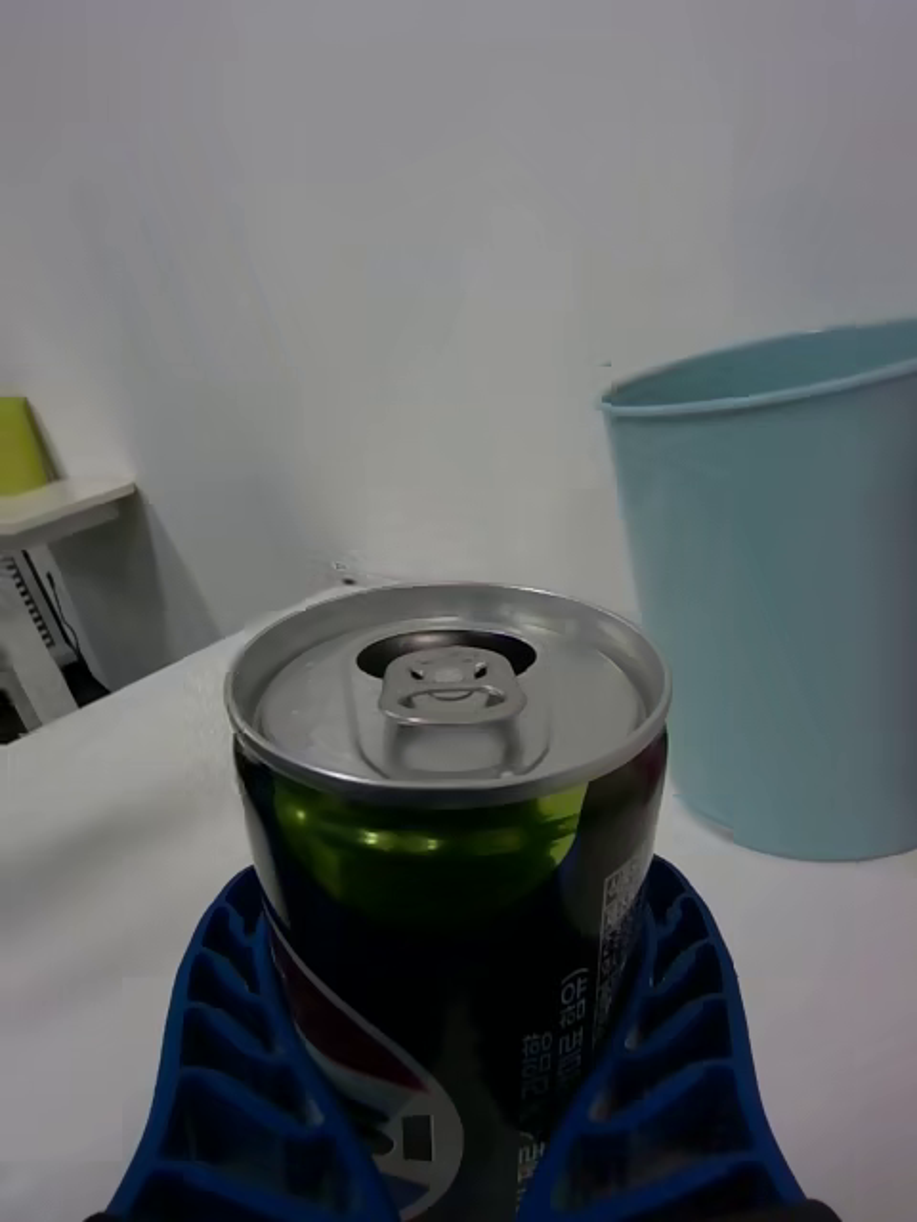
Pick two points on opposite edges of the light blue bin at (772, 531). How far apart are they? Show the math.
Actual size ≈ 26.0 cm
Opposite edges: (759, 344), (759, 848)
Size in the image = 848 - 344 = 504 px
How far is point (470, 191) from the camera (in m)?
0.54
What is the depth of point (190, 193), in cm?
83.8
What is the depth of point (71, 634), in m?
3.04
